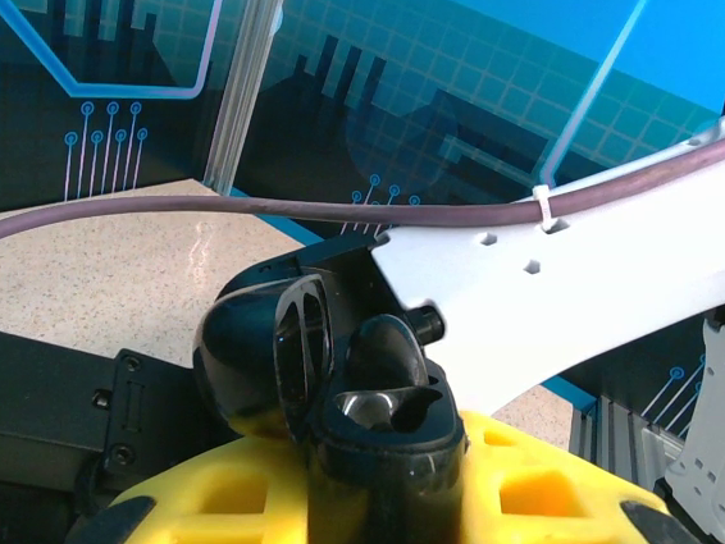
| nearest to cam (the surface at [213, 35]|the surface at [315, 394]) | The surface at [315, 394]. |
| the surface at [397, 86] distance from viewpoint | 73.7 centimetres. |
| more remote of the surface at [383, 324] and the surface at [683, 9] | The surface at [683, 9]. |
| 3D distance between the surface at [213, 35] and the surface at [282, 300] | 78.8 centimetres. |
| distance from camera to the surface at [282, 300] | 7.1 centimetres. |
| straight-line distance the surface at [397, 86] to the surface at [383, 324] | 71.9 centimetres. |
